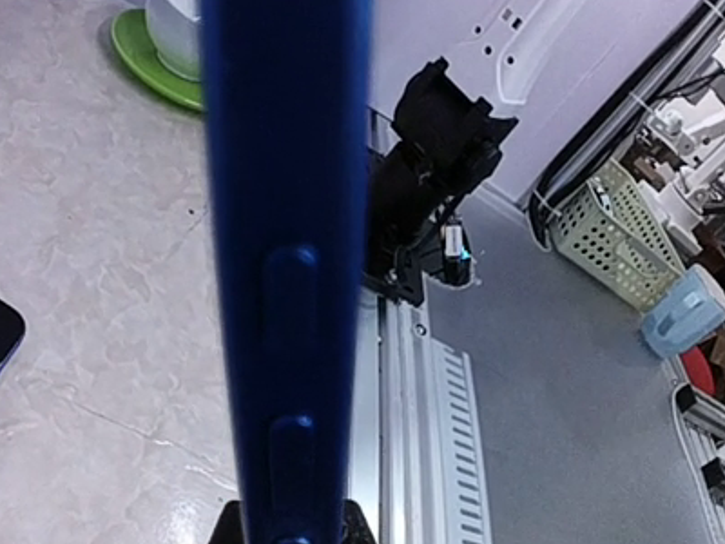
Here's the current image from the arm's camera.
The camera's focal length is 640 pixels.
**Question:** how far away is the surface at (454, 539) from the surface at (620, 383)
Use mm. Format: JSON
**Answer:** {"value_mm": 370}

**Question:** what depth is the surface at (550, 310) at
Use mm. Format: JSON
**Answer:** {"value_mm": 660}

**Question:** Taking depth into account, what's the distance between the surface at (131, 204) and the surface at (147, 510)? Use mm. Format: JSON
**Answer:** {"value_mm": 201}

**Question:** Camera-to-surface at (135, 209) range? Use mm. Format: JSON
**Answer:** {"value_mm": 384}

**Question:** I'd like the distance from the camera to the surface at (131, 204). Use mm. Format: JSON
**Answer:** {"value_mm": 386}

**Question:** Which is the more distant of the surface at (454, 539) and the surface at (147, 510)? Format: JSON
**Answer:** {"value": "surface at (454, 539)"}

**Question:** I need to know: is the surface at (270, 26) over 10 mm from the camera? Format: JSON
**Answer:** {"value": true}

